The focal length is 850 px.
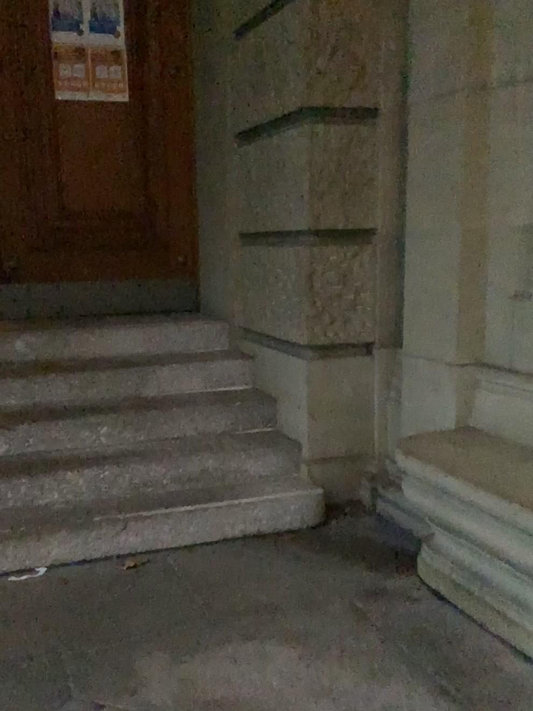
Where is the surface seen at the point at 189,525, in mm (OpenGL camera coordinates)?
(-318, -701, -3495)

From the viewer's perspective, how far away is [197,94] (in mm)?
4982

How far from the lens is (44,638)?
8.71ft

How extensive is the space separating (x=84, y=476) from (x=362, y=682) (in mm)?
1740

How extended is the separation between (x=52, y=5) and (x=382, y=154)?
2.29 metres

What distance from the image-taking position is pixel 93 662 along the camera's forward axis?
98.3 inches

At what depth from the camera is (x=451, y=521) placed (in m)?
2.84

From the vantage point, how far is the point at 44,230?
16.3 feet

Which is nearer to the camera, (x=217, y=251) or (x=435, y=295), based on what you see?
(x=435, y=295)

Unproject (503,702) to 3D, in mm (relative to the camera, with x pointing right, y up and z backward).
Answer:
(628, -918, -2240)

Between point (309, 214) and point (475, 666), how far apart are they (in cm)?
207

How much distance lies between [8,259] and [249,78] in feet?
5.77

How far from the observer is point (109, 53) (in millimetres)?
5002

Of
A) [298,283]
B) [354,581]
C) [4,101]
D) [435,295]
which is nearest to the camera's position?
[354,581]

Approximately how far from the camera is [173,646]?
8.50ft

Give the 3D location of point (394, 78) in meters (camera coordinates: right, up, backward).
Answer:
(0.56, 1.21, -3.79)

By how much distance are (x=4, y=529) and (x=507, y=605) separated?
6.39 feet

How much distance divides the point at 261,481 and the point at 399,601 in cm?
105

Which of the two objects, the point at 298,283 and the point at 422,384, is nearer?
the point at 422,384

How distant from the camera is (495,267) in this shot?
10.7 ft

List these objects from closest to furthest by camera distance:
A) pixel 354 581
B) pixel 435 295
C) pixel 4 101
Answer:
pixel 354 581
pixel 435 295
pixel 4 101

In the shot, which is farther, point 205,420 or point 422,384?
point 205,420

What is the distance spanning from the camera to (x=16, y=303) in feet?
16.2
